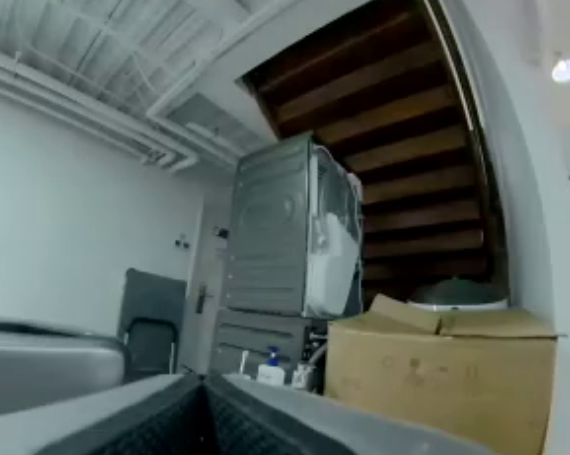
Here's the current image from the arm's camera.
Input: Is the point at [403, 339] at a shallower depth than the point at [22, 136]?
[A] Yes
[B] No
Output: [A] Yes
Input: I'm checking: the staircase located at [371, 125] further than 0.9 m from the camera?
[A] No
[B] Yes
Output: [B] Yes
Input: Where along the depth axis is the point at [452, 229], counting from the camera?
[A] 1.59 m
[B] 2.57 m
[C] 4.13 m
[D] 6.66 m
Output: [B] 2.57 m
